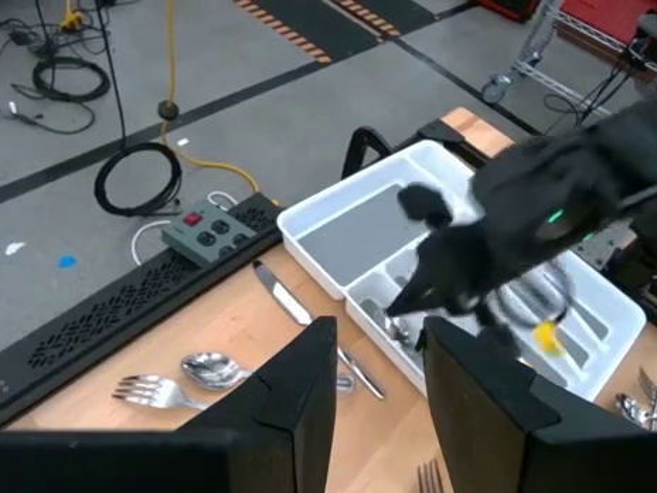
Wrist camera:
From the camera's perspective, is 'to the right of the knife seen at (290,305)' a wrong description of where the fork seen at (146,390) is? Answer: yes
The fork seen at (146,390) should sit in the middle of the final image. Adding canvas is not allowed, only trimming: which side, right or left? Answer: right
